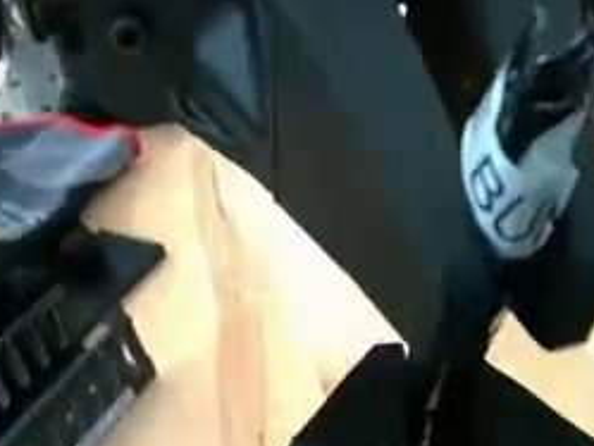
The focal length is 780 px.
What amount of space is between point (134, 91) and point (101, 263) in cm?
37.5

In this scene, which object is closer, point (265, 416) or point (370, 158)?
point (370, 158)

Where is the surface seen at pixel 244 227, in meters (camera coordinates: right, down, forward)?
(-0.033, 0.003, 0.505)

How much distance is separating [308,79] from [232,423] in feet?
1.039

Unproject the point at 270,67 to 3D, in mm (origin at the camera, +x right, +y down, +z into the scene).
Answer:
(-3, -18, 93)

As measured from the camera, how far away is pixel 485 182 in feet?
0.239

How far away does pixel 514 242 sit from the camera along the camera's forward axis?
0.245ft

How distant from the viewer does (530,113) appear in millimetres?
65

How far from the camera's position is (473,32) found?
0.097 m

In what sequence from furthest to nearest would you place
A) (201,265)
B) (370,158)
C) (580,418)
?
(201,265)
(580,418)
(370,158)

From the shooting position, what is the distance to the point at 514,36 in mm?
95

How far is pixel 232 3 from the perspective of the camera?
0.318 ft

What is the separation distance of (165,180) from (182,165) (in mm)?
19

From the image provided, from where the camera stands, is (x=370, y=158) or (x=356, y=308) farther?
(x=356, y=308)

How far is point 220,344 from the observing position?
424 mm

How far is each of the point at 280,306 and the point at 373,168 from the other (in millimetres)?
364

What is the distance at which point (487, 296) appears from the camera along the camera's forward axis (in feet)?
0.257

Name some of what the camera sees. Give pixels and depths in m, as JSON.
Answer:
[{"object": "glove", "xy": [3, 225], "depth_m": 0.483}]
